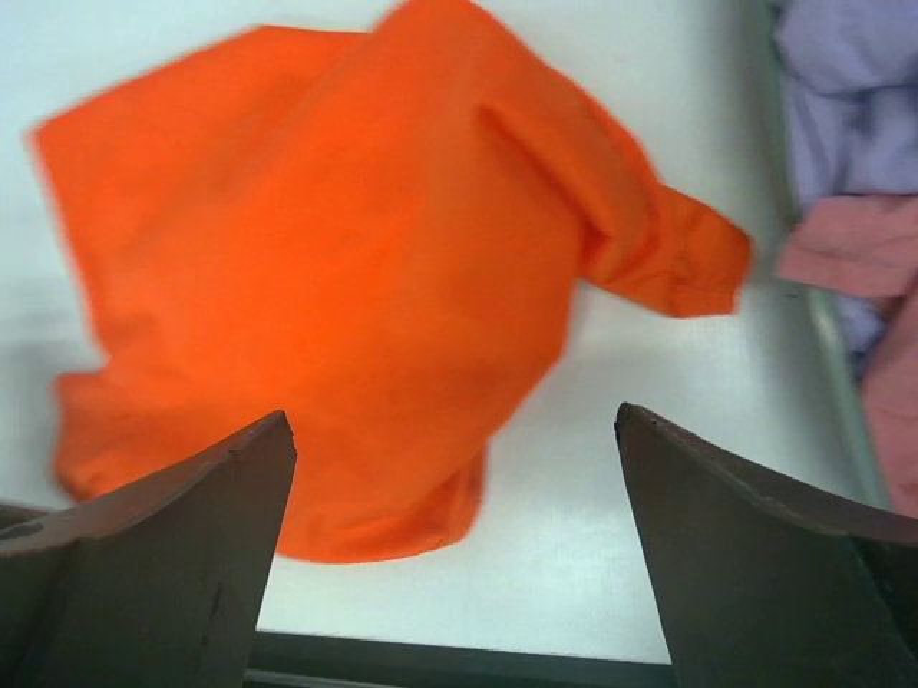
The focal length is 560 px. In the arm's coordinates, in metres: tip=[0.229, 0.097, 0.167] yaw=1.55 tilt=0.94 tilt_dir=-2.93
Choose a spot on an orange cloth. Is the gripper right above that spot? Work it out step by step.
Orange cloth: pixel (339, 230)
Going straight down, the gripper lands at: (545, 387)
Error right in the picture ≈ -0.104 m
Error up in the picture ≈ 0.084 m
Picture right, in the arm's axes = (cos(yaw), sin(yaw)) = (cos(1.55), sin(1.55)) = (0.021, 1.000)
Picture up, in the arm's axes = (-sin(yaw), cos(yaw)) = (-1.000, 0.021)
Move = error right × picture right + error up × picture up = -0.104 × (0.021, 1.000) + 0.084 × (-1.000, 0.021) = (-0.086, -0.102) m
Target = tip + move = (0.229, 0.097) + (-0.086, -0.102) = (0.143, -0.005) m
Length of the move = √((-0.086)² + (-0.102)²) = 0.133 m
Lined up (within 0.02 m)? 0.133 ≥ 0.02, so no
